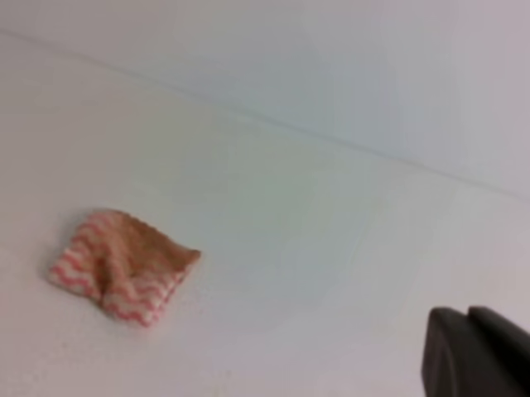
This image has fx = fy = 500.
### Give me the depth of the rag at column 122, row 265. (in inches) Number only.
17.4

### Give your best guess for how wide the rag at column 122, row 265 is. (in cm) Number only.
10.3

